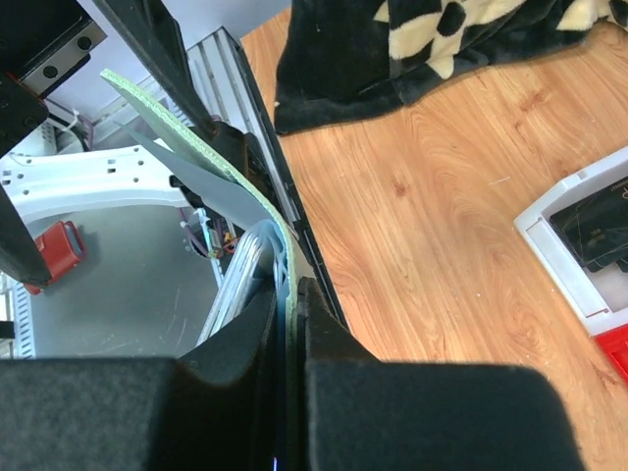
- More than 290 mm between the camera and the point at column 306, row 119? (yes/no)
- yes
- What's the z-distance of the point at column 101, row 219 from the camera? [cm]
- About 65.3 cm.
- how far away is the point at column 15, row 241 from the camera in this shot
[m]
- It's roughly 0.151 m from the lens.
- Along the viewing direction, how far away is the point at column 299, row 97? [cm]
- 55.3 cm.
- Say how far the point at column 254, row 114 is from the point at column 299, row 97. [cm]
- 7.6 cm
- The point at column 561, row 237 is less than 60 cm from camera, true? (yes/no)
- yes
